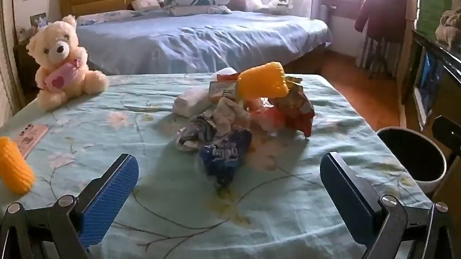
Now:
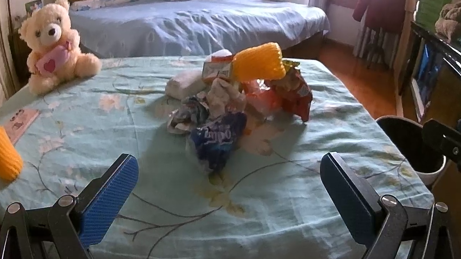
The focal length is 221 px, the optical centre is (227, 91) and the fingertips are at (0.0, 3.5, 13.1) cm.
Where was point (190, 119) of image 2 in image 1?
[198, 136]
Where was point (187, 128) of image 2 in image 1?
[195, 146]
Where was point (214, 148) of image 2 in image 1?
[221, 165]
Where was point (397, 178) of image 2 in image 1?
[396, 188]
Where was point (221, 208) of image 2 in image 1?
[229, 220]
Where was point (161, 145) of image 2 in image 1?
[170, 162]
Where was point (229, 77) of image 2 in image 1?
[235, 96]
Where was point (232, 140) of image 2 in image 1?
[239, 157]
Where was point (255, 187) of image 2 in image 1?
[261, 201]
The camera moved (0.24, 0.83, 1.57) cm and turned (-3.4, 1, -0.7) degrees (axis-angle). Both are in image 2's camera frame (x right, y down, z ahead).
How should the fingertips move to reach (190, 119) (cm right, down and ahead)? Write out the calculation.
In image 1: (198, 136)
Lens distortion: small
Without the rotation = (198, 136) rotated by (3.4, -1, 0.7) degrees = (194, 122)
Parallax in x = 194 - 190 = 4 px, too small to triangulate
Depth ≈ 31.3 cm
Right of the camera ≈ -5.4 cm
Down from the camera ≈ 4.0 cm
From the fingertips = (right, down, depth) - fingertips = (-5.4, 4.0, 31.3) - (0.0, 3.5, 13.1) = (-5.4, 0.5, 18.2) cm
Is that point where the fingertips would close? no
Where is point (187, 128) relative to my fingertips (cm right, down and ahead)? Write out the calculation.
In image 1: (195, 146)
Lens distortion: small
Without the rotation = (195, 146) rotated by (3.4, -1, 0.7) degrees = (191, 132)
Parallax in x = 191 - 187 = 4 px, too small to triangulate
Depth ≈ 30.0 cm
Right of the camera ≈ -5.6 cm
Down from the camera ≈ 5.2 cm
From the fingertips = (right, down, depth) - fingertips = (-5.6, 5.2, 30.0) - (0.0, 3.5, 13.1) = (-5.6, 1.7, 16.9) cm
Is that point where the fingertips would close? no
